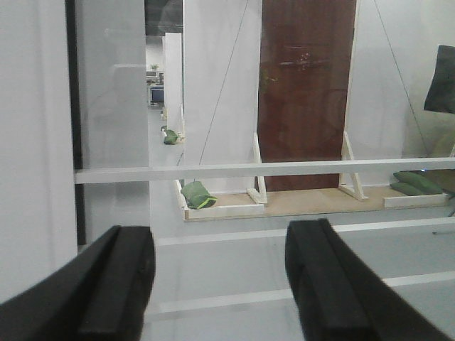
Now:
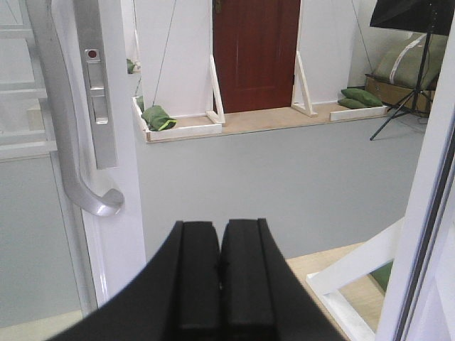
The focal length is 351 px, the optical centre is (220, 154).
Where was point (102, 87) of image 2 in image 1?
hidden
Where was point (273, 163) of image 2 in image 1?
hidden
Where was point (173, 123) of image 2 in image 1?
[213, 202]
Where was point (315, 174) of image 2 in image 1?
hidden
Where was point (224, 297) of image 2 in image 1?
on the gripper
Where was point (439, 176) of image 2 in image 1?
out of view
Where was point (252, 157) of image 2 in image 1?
hidden
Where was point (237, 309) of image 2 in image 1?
on the gripper
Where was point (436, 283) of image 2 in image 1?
out of view
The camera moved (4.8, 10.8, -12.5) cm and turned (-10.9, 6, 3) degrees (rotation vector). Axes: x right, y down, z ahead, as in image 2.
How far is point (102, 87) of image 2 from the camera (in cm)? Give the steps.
In image 1: hidden, so can't triangulate
Depth ≈ 43.7 cm
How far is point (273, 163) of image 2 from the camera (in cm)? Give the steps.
In image 1: hidden, so can't triangulate
Depth ≈ 245.5 cm
